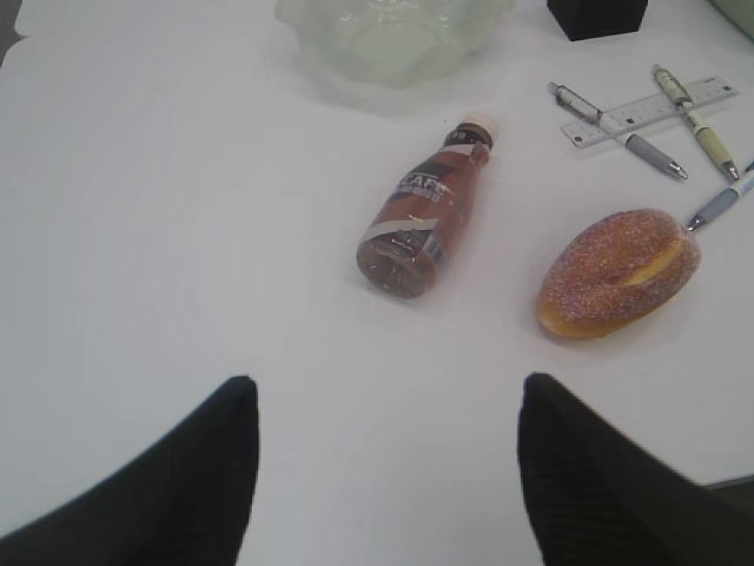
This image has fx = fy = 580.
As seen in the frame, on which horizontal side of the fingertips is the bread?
right
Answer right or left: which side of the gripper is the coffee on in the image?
right
